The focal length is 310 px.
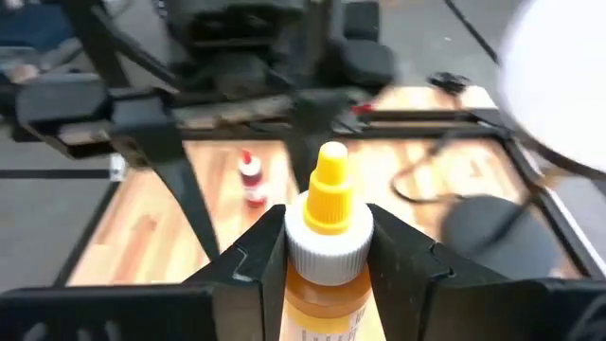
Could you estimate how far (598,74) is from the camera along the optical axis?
203mm

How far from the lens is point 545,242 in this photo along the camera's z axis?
43.2cm

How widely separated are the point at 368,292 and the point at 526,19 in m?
0.271

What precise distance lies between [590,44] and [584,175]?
4.51 inches

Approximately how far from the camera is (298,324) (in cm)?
10.4

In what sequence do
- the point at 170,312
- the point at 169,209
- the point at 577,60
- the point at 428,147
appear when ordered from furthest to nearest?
the point at 428,147, the point at 169,209, the point at 577,60, the point at 170,312

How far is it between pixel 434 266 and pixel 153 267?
479 mm

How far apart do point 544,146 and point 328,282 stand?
261mm

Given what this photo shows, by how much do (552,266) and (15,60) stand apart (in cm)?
263.1

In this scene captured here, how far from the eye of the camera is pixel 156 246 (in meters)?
0.476

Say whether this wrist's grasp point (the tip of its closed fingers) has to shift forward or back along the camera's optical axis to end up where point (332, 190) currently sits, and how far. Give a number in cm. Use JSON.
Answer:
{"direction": "back", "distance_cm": 2.8}

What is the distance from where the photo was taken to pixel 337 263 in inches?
3.37

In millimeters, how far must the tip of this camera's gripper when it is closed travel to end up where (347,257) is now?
25

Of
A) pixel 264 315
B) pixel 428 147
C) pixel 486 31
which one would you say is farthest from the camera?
pixel 486 31

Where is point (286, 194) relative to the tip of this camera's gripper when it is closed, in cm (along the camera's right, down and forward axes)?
(-3.7, 2.8, 43.0)

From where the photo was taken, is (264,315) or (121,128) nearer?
(264,315)

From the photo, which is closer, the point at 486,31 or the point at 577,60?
the point at 577,60

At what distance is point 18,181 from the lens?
1.688 m

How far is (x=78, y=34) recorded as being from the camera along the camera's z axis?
47.7 cm

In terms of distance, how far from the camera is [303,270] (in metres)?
0.091

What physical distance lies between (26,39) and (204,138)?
6.027 feet

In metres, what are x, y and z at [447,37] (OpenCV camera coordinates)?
(1.325, -1.189, 2.774)

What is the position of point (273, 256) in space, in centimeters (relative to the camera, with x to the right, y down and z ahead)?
(-0.7, 2.0, 7.1)

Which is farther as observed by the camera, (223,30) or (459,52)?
(459,52)

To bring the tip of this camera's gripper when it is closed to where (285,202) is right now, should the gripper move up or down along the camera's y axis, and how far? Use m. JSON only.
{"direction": "down", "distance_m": 0.040}

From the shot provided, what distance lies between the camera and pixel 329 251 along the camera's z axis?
8.4 centimetres

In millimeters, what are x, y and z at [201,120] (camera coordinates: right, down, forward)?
(-55, -26, 167)
